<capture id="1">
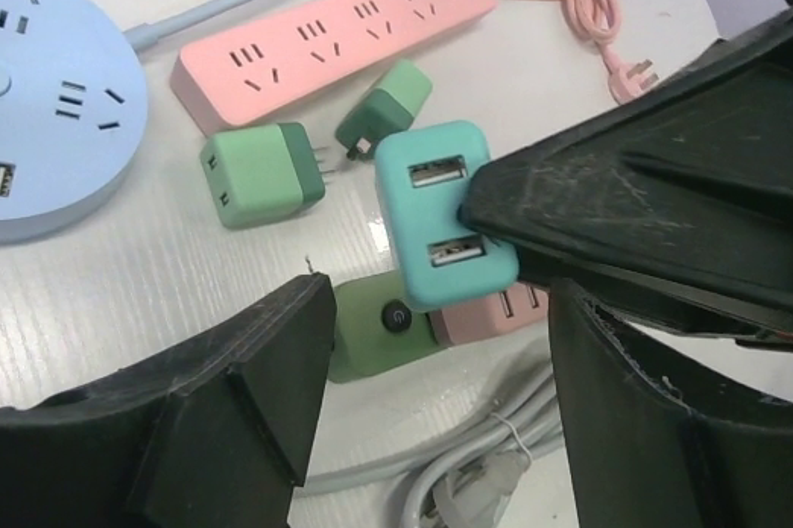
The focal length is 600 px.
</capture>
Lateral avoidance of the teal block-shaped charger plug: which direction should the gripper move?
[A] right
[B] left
A
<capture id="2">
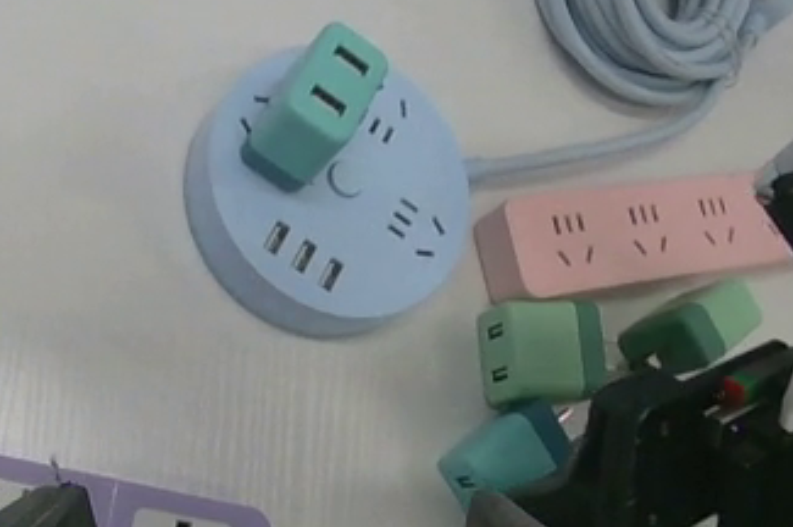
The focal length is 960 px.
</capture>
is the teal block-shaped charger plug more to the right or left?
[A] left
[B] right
B
